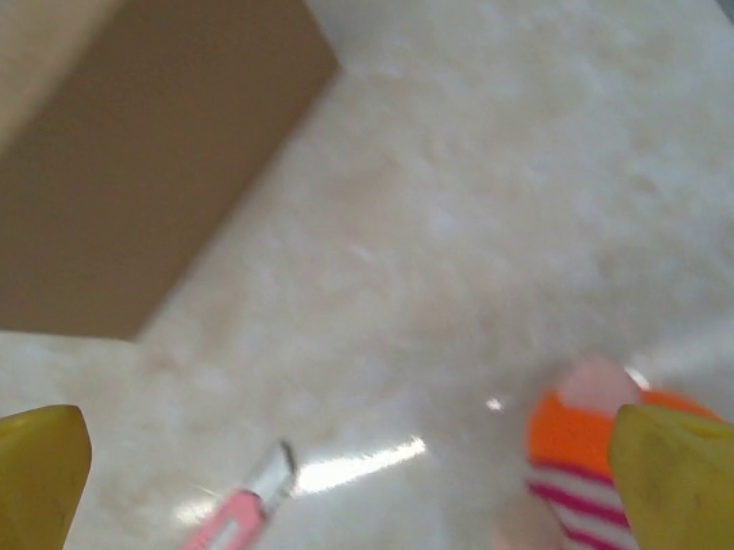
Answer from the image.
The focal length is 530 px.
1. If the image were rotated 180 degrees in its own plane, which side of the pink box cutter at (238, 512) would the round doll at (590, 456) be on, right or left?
left
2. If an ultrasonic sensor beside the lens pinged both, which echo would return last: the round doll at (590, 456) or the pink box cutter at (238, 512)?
the pink box cutter
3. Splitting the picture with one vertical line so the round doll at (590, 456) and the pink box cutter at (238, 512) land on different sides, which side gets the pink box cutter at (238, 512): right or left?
left
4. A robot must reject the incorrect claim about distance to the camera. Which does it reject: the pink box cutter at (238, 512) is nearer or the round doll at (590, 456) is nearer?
the pink box cutter is nearer
